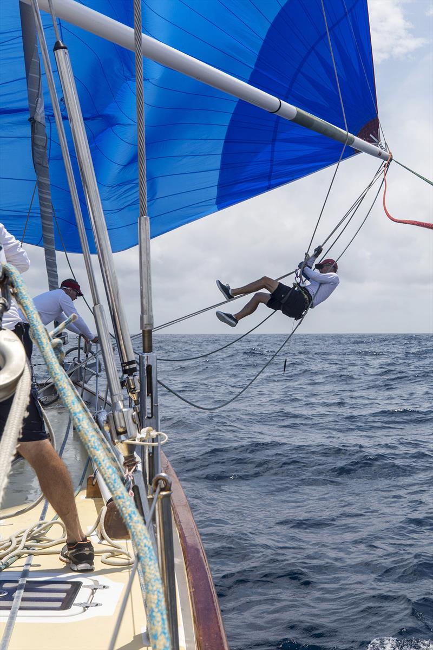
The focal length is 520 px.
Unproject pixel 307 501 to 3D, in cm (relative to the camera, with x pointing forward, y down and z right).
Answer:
(643, 218, 113)

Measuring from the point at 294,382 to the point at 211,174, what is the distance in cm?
1438

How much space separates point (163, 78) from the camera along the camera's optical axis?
5.19m

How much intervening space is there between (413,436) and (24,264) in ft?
30.0

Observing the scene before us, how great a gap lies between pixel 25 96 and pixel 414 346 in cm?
4666

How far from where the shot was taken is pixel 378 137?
5.74 meters

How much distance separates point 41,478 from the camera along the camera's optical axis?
7.59 ft

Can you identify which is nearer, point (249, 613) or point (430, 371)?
point (249, 613)

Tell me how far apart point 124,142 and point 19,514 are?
173 inches

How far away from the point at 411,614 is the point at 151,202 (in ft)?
15.9

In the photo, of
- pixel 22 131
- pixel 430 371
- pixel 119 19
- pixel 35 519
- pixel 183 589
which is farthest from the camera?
pixel 430 371

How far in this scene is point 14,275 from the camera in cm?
124

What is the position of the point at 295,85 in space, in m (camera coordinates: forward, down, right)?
(5.25, -2.42, 0.80)

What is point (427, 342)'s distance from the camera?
5750 cm

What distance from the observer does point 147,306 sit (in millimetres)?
2107

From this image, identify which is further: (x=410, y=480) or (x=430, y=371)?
(x=430, y=371)

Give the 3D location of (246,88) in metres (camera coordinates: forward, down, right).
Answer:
(3.89, -1.77, 0.22)

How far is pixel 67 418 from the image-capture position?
5504 mm

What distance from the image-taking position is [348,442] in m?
9.18

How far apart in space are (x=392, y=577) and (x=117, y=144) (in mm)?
5255

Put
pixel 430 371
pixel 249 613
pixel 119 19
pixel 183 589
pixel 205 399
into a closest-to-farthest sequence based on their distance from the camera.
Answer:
pixel 183 589, pixel 249 613, pixel 119 19, pixel 205 399, pixel 430 371

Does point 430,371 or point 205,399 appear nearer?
point 205,399

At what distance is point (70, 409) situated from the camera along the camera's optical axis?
3.61 ft
